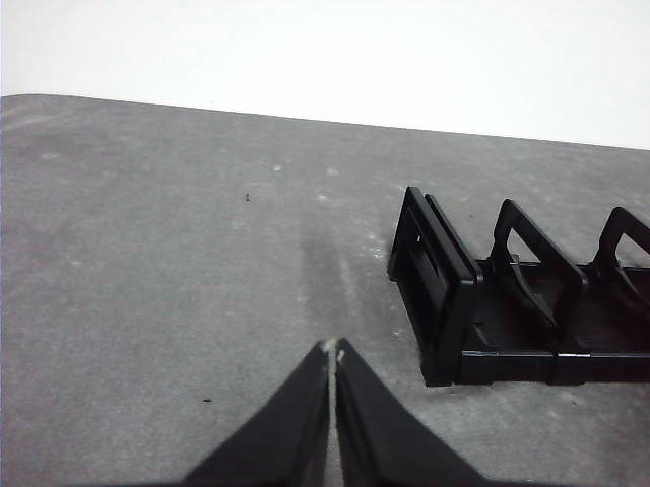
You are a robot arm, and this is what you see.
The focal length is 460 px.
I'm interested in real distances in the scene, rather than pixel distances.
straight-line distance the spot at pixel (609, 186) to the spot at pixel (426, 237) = 45.0 cm
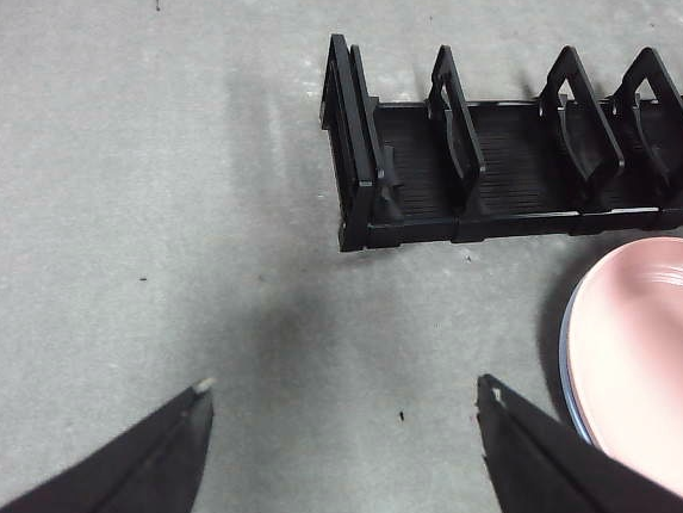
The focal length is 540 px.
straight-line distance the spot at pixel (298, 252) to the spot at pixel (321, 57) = 18.4 cm
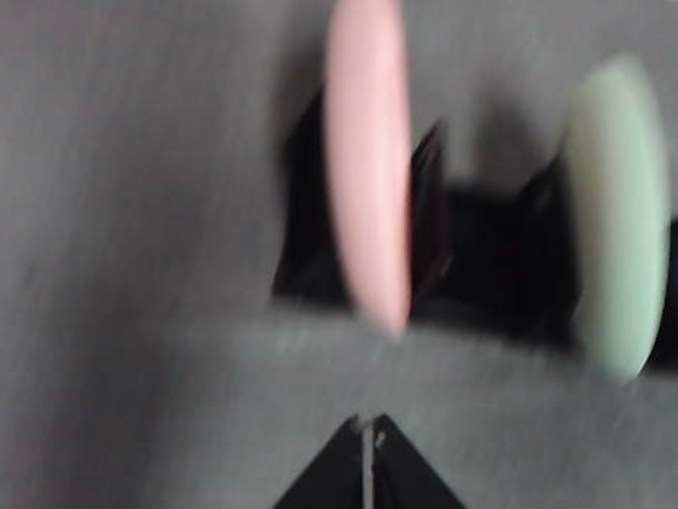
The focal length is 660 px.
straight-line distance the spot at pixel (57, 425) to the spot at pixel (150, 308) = 7.6 cm
